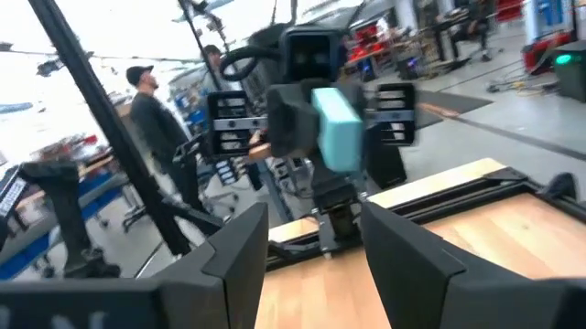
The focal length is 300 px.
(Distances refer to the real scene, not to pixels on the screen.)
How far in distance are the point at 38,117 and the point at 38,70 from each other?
1.957ft

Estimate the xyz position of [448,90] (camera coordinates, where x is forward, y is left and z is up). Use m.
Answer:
(4.496, -2.381, 1.100)

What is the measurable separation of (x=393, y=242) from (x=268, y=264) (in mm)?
619

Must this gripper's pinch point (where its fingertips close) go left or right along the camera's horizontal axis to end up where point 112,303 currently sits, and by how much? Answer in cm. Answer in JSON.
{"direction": "left", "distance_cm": 3.1}

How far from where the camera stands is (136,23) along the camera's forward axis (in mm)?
4117

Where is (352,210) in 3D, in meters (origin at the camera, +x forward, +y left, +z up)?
(0.637, -0.129, -0.105)

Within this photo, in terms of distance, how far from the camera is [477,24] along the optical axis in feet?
17.040

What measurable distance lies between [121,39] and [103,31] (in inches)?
8.85

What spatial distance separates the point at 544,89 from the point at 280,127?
4.202 m

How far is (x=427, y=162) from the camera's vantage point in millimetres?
2667

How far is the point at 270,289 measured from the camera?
23.76 inches

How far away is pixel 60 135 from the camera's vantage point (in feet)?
13.081

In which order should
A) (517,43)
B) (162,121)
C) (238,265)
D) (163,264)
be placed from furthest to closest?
(517,43), (163,264), (162,121), (238,265)

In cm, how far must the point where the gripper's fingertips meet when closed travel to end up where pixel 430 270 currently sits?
4.9

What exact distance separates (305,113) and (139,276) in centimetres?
295.8

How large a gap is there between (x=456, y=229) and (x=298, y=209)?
1842 mm

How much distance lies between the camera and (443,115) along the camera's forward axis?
3590mm

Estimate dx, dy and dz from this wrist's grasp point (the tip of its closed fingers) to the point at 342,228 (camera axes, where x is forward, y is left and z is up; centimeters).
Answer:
(52.6, -9.8, -12.5)

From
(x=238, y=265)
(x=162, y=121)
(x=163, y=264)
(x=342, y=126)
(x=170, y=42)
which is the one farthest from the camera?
(x=170, y=42)

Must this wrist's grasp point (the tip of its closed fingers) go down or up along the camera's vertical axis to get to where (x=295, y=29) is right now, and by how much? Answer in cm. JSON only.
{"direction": "up", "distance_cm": 14.3}

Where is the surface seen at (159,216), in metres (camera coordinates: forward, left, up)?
(0.629, 0.282, -0.115)

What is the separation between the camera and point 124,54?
13.553 ft

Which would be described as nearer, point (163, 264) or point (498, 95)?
point (163, 264)

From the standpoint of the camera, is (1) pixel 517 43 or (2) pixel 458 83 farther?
(1) pixel 517 43

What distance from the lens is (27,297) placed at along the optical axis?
0.110 feet

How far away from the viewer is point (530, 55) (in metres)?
3.599

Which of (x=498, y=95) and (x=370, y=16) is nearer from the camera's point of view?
(x=498, y=95)
